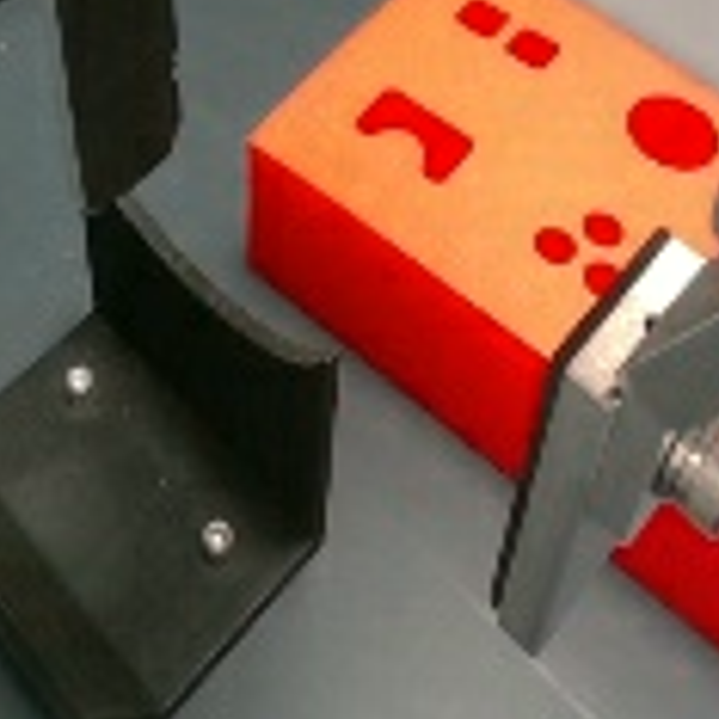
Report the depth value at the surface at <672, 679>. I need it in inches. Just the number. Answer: 12.8
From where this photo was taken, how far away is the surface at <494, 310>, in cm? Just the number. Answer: 33.7
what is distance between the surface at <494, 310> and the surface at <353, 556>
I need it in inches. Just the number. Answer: 3.1
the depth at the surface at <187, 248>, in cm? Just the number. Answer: 41.1
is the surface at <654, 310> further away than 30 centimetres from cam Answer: no
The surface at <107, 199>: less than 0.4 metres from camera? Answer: yes
